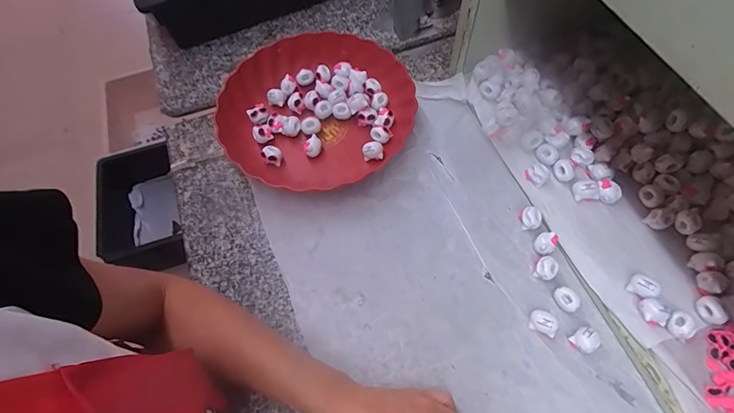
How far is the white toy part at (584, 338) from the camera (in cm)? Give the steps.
Opposite edges: (576, 330), (595, 351)
Actual size ≈ 2.7 cm
Apparent size = sqrt((595 - 576)^2 + (351 - 330)^2) = 28 px
Focal length ≈ 380 px
Distance = focal length * actual size / apparent size = 380 * 2.7 / 28 = 36.6 cm
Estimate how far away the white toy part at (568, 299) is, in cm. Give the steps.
Opposite edges: (556, 289), (577, 310)
Actual size ≈ 3.1 cm
Apparent size = sqrt((577 - 556)^2 + (310 - 289)^2) = 30 px
Distance = focal length * actual size / apparent size = 380 * 3.1 / 30 = 39.3 cm
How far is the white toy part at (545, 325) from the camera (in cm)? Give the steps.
Opposite edges: (530, 316), (558, 329)
Actual size ≈ 3.1 cm
Apparent size = sqrt((558 - 530)^2 + (329 - 316)^2) = 31 px
Distance = focal length * actual size / apparent size = 380 * 3.1 / 31 = 38.0 cm
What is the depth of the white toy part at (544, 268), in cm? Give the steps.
Opposite edges: (534, 268), (559, 268)
Actual size ≈ 2.6 cm
Apparent size = 559 - 534 = 25 px
Distance = focal length * actual size / apparent size = 380 * 2.6 / 25 = 39.5 cm
